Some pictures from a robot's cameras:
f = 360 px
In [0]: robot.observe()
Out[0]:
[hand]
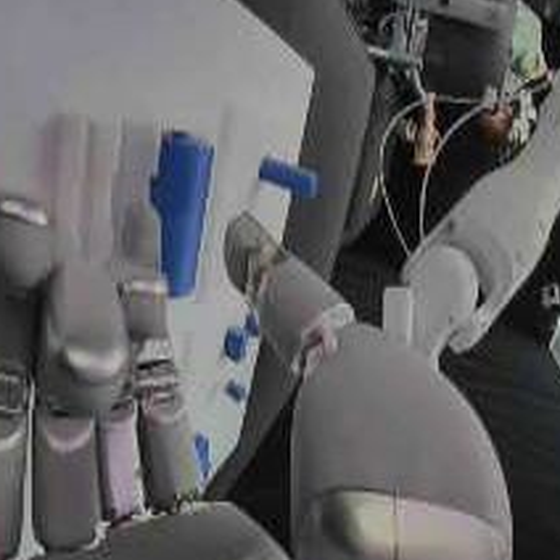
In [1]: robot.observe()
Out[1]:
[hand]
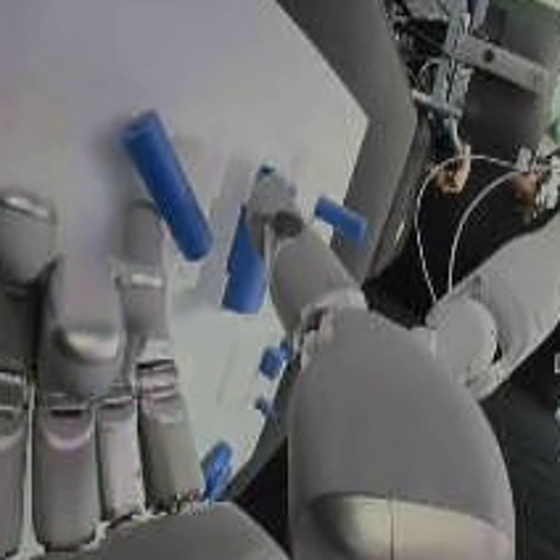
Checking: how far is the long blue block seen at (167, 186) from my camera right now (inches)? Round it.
5 inches

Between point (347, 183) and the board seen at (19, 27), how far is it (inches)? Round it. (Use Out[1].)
13 inches

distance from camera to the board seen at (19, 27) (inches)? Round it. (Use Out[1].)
3 inches

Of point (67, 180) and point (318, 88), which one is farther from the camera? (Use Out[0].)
point (318, 88)

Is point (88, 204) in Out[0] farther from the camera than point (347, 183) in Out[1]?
no

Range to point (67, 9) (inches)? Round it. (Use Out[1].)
3 inches

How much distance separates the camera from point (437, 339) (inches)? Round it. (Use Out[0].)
15 inches

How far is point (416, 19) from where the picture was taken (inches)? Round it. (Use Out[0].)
47 inches

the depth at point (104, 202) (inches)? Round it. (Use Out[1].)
5 inches

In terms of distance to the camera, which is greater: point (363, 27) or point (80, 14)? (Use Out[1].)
point (363, 27)

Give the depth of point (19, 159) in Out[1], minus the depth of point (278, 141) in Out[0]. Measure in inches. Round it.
-8 inches

